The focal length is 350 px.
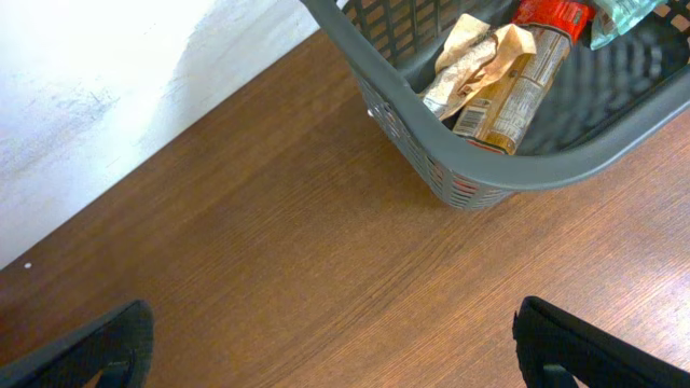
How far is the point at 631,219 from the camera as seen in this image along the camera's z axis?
416 mm

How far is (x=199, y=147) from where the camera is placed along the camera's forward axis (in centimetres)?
57.3

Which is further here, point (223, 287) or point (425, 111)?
point (223, 287)

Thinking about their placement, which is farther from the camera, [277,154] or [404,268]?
[277,154]

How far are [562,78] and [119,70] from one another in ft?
1.897

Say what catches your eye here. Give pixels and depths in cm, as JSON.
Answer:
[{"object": "plain white wall", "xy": [87, 87], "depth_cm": 44.2}, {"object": "crumpled snack wrapper", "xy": [486, 74], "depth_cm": 42.3}]

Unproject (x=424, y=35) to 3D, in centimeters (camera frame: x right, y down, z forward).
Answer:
(10.6, -21.8, 47.6)

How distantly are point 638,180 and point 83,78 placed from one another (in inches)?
27.52

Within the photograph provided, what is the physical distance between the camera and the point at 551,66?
1.391ft

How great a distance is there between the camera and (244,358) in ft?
1.509

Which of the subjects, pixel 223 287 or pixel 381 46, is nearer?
pixel 381 46

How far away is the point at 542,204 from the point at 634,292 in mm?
135

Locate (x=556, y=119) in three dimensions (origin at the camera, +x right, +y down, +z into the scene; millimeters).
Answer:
(267, -96, 441)

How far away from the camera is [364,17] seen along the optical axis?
387 mm

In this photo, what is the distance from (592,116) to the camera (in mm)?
433

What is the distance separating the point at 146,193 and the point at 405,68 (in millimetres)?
453

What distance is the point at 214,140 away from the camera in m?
0.571

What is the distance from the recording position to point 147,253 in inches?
21.07
